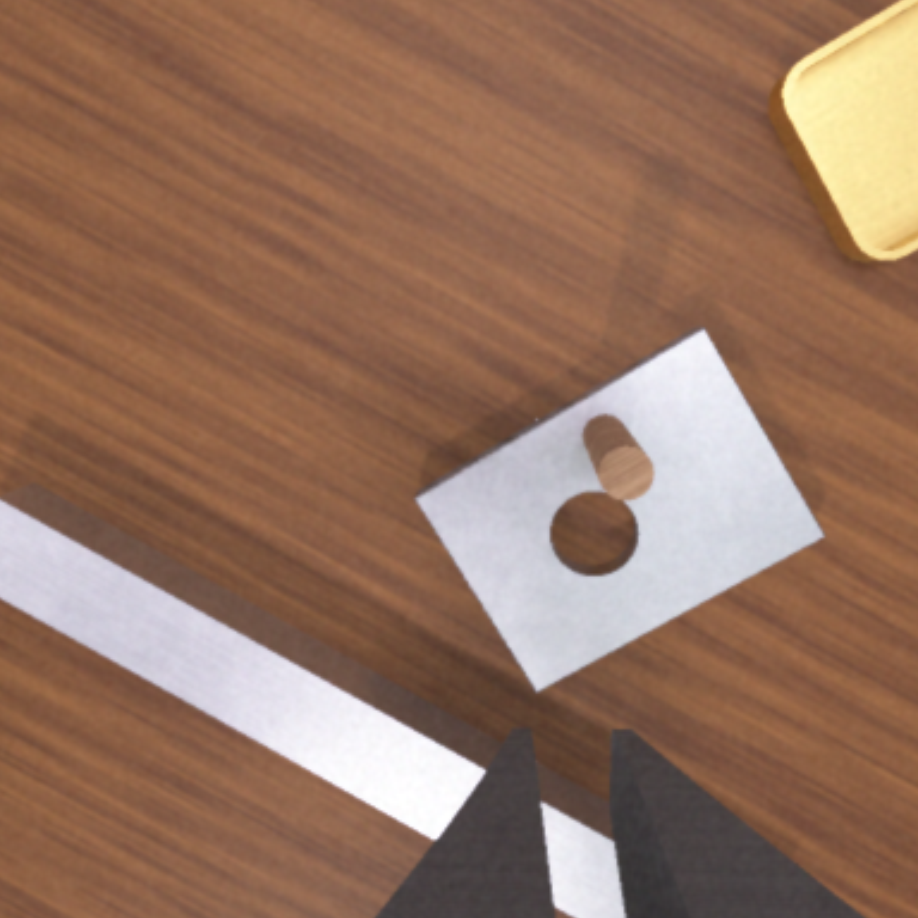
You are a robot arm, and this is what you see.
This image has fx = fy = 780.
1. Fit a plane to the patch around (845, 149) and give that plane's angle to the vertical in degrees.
90
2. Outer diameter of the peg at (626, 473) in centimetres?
1
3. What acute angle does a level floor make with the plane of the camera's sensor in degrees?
13
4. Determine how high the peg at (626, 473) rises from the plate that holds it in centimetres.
4
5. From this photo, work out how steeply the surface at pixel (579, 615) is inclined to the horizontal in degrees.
0
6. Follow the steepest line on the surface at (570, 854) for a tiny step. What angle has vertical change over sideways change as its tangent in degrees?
0
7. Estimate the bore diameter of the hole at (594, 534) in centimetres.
2
